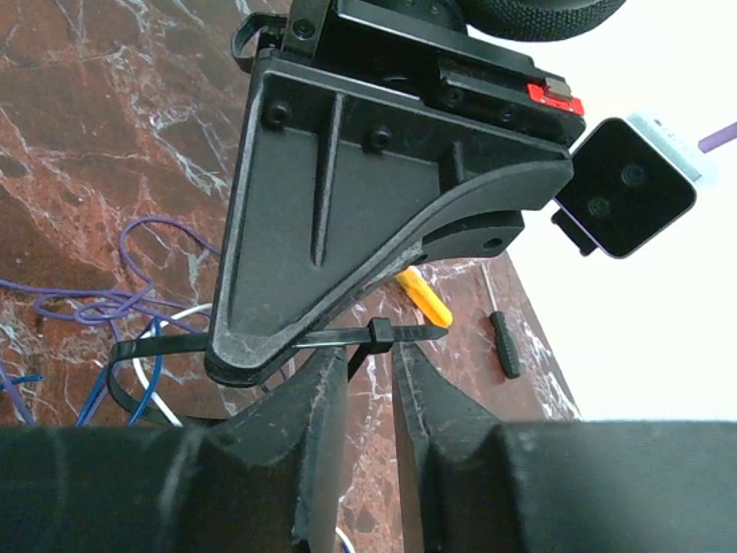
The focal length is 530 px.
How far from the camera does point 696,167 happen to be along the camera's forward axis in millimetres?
176

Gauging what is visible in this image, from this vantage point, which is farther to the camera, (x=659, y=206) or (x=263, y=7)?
(x=263, y=7)

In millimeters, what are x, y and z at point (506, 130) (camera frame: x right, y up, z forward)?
(42, 44, 160)

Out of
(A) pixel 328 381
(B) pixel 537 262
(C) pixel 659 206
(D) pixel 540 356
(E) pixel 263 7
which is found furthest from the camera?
(B) pixel 537 262

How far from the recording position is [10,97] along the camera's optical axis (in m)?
0.239

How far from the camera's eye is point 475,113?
15.8 cm

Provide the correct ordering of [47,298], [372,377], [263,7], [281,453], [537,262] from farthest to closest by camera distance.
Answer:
[537,262] → [263,7] → [372,377] → [47,298] → [281,453]

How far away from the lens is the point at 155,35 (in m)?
0.339

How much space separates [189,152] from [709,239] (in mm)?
585

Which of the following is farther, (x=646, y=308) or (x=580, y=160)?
(x=646, y=308)

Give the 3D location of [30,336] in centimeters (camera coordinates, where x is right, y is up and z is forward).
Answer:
(-12.8, -2.3, 19.8)

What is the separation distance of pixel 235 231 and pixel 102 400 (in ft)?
0.398

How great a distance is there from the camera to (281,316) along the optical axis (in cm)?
12.6

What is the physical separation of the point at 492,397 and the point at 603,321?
0.276 meters

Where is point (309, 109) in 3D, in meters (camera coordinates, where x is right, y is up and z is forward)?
(-0.016, 0.047, 0.147)

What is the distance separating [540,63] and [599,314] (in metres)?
0.359

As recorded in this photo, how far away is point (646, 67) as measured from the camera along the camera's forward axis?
65.8 centimetres

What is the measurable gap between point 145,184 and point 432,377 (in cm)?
22.4

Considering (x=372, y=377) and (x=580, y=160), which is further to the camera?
(x=372, y=377)

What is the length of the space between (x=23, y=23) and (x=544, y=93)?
25.9cm

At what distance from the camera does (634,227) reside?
190 mm

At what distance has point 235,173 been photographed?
0.137 meters

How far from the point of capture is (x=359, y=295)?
0.505ft
